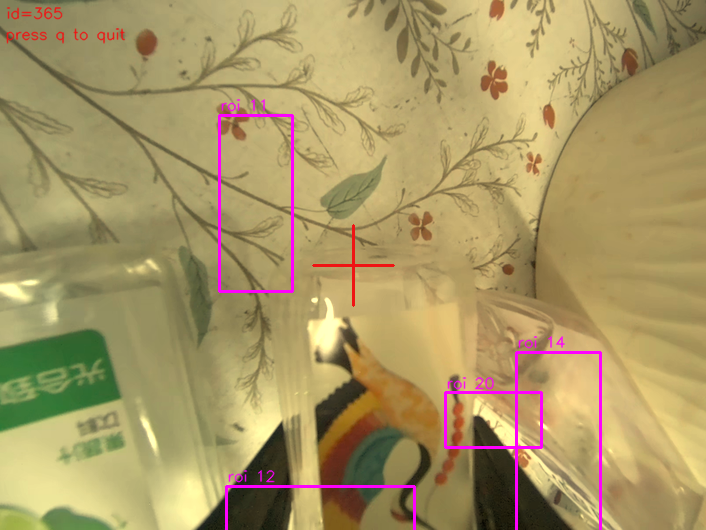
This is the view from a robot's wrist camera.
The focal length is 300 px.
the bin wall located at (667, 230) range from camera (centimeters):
10
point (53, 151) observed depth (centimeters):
10
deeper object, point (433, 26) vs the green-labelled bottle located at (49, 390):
point (433, 26)
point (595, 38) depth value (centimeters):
16
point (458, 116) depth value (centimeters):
14
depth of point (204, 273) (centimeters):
12
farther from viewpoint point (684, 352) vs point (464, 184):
point (464, 184)
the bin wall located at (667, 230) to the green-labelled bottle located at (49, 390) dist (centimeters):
19
